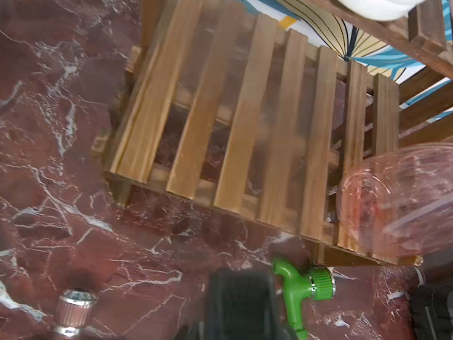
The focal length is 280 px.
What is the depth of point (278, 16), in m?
0.504
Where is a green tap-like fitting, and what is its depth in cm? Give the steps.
Pixel: (314, 284)
Opposite edges: (284, 301), (334, 286)
Apparent size = √((334 - 284)² + (301 - 286)²) = 52 px
True size ≈ 7.0 cm
Distance = focal length × true size / apparent size = 280 × 7.0 / 52 = 37.7 cm
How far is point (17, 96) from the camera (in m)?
0.347
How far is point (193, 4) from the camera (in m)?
0.282
